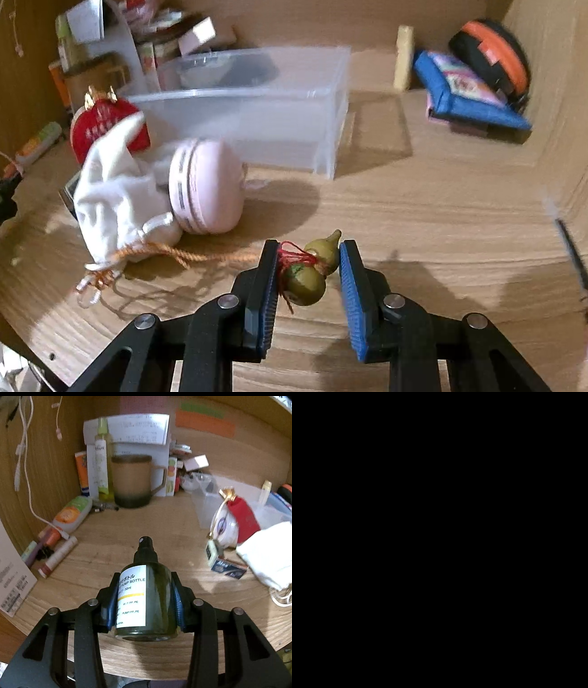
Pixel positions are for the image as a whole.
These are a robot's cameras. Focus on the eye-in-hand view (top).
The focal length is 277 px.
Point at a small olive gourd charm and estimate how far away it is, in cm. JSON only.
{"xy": [312, 273], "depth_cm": 10.2}
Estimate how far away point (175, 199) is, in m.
0.15
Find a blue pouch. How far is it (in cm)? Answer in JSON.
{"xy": [464, 90], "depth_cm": 25.3}
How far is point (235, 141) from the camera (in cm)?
23.6
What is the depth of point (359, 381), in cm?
10.4
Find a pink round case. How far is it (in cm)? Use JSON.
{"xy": [206, 192], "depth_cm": 15.0}
